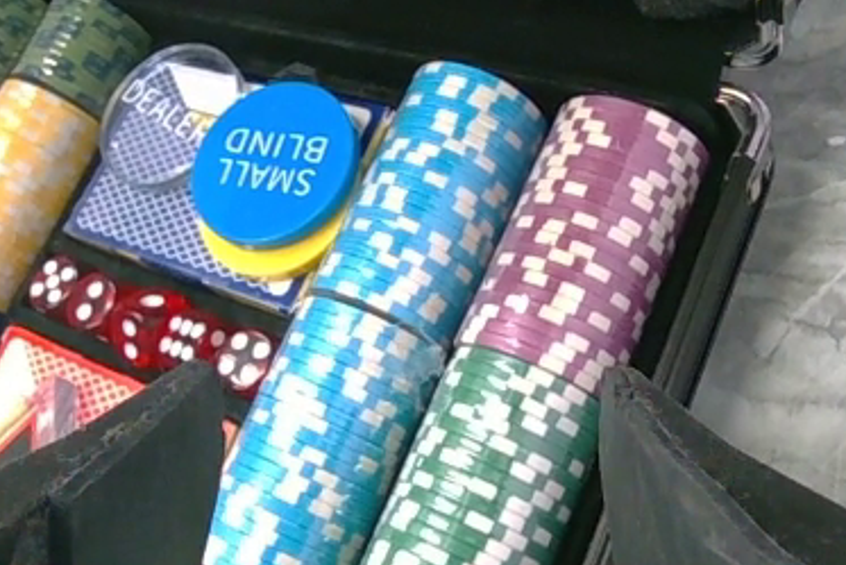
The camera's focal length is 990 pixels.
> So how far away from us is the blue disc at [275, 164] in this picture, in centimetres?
Its depth is about 27.0 cm.
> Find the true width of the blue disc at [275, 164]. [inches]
Probably around 1.9 in.
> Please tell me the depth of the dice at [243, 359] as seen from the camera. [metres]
The dice at [243, 359] sits about 0.264 m away.
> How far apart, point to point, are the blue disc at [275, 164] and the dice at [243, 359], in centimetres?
They're about 5.4 cm apart.
